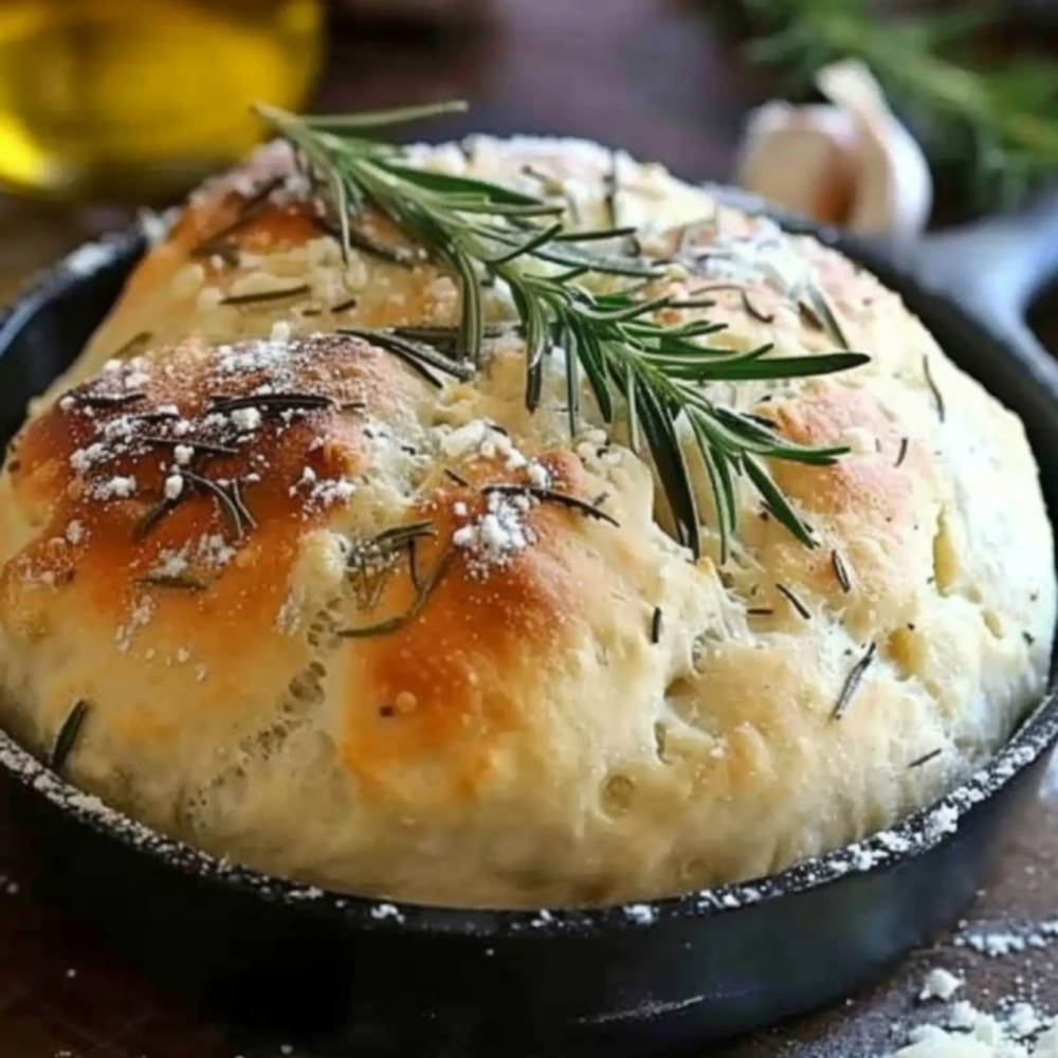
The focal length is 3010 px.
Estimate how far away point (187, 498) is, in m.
0.481
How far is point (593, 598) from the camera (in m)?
0.467
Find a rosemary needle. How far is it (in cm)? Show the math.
Position in the image: (68, 734)
Edges: (53, 770), (84, 699)
Size in pixels = sqrt((84 - 53)^2 + (770 - 699)^2) = 77 px
True size ≈ 1.2 cm
Depth = focal length * true size / size in pixels = 3010 * 1.2 / 77 = 46.9 cm
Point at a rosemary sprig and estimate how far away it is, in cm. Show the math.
Position in the image: (567, 315)
Edges: (258, 108), (813, 544)
Size in pixels = sqrt((813 - 258)^2 + (544 - 108)^2) = 706 px
True size ≈ 11.7 cm
Depth = focal length * true size / size in pixels = 3010 * 11.7 / 706 = 49.9 cm
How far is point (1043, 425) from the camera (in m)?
0.570
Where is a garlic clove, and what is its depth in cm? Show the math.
Position in the image: (839, 159)
Edges: (750, 119), (932, 199)
Size in pixels = sqrt((932 - 750)^2 + (199 - 119)^2) = 199 px
True size ≈ 4.6 cm
Depth = focal length * true size / size in pixels = 3010 * 4.6 / 199 = 69.6 cm
